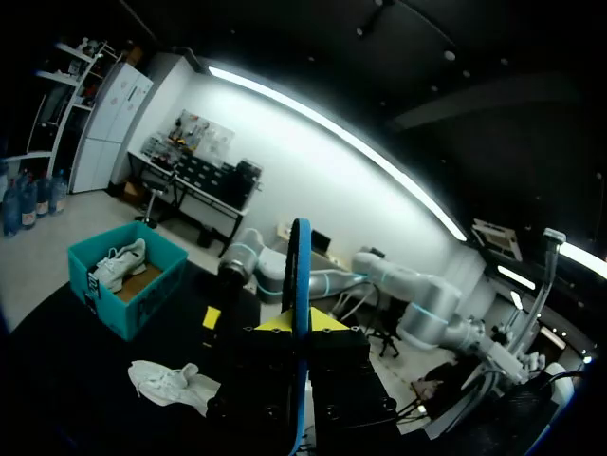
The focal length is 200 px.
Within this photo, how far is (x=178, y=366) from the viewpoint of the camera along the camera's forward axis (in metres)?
0.383

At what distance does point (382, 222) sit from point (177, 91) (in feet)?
14.848

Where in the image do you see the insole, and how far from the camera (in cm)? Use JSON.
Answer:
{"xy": [301, 275], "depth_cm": 9.3}

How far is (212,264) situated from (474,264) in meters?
5.475

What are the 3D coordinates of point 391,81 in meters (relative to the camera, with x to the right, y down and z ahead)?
(1.155, -2.013, 1.902)

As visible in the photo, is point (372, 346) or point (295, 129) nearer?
point (372, 346)

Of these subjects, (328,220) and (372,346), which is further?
(328,220)

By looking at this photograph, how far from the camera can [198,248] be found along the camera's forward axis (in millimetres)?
2599

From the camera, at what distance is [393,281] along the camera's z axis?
51.9cm

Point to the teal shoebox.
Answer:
[128,286]

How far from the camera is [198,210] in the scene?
299.1cm

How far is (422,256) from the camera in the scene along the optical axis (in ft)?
12.236

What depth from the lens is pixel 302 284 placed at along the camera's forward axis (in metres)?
0.093

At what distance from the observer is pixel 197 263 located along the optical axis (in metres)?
2.287

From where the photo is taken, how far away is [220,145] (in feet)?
9.015

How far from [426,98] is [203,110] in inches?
129.40

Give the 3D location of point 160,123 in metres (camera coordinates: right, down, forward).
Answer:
(-2.572, -1.975, 2.499)

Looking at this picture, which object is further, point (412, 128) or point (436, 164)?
point (436, 164)

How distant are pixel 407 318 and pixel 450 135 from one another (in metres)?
3.098
